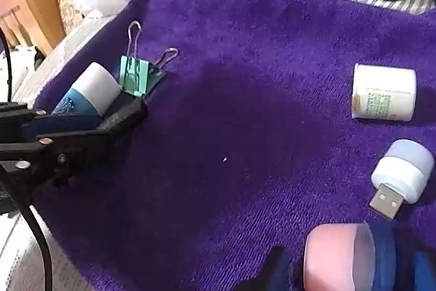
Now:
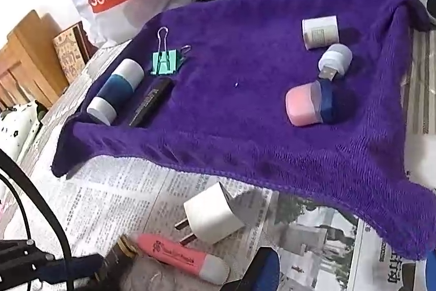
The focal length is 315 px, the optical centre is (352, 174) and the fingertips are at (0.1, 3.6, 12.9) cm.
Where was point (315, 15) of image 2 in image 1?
[374, 51]
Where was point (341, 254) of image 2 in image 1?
out of view
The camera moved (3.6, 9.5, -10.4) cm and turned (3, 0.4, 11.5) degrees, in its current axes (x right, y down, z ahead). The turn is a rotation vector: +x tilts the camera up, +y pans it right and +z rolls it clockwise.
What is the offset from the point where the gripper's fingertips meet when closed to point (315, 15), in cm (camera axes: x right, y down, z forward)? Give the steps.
In image 1: (374, 51)
Lens distortion: too large to triangulate
Depth ≈ 29.5 cm
Right of the camera ≈ -3.9 cm
Down from the camera ≈ -16.5 cm
From the fingertips = (right, down, depth) - fingertips = (-3.9, -16.5, 29.5) - (0.1, 3.6, 12.9) = (-4.0, -20.1, 16.6) cm
Would closing now pinch that exact spot? no
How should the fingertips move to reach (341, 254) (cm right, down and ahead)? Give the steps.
In image 1: out of view, so can't triangulate
Depth ≈ 17.6 cm
Right of the camera ≈ -0.7 cm
Down from the camera ≈ 4.6 cm
From the fingertips = (right, down, depth) - fingertips = (-0.7, 4.6, 17.6) - (0.1, 3.6, 12.9) = (-0.8, 1.0, 4.7) cm
Would closing now pinch that exact spot? no
